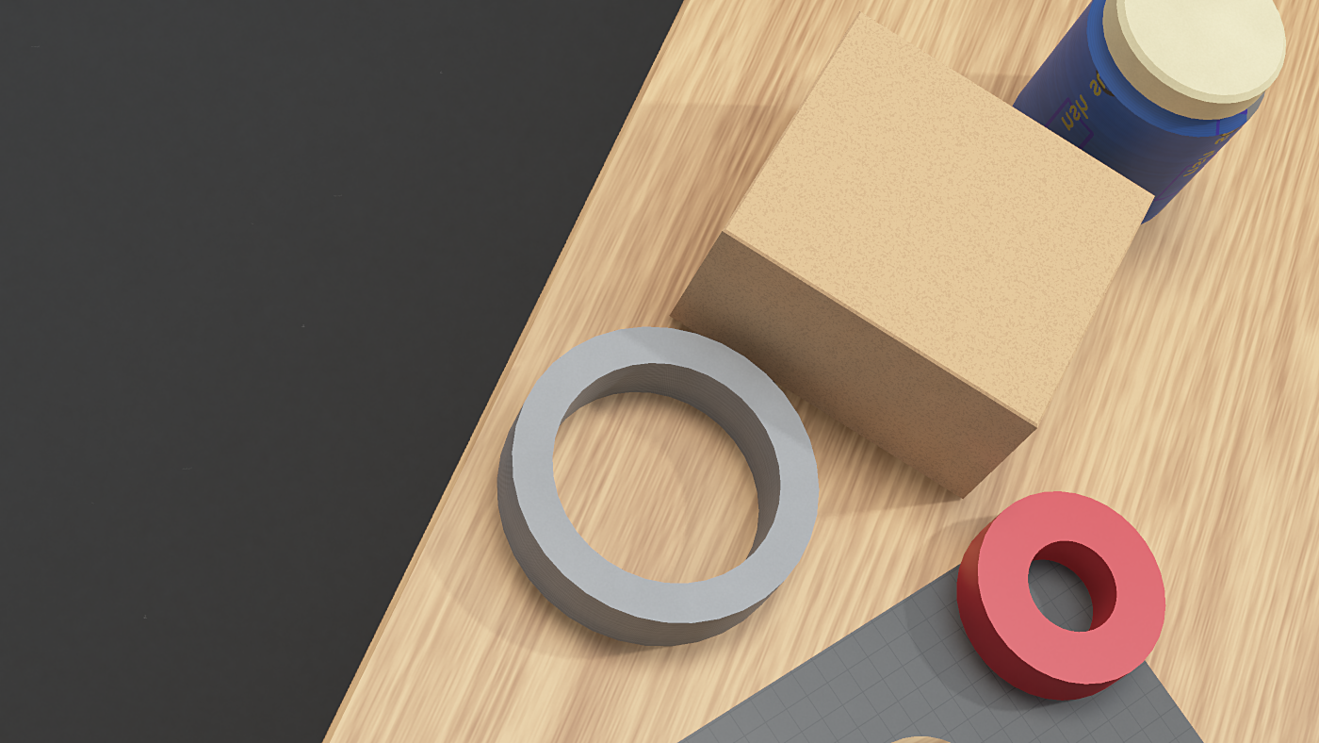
Out of point (542,39) and the jar @ (1157,84), which is closer in? Tell me briefly.

The jar @ (1157,84), by the look of it.

Which is further off, point (10,82) or the box @ (917,258)? Tell me briefly.

Point (10,82), by depth.

Say how far the jar @ (1157,84) is from the box @ (917,258). Tell me briefly.

roughly 104 millimeters

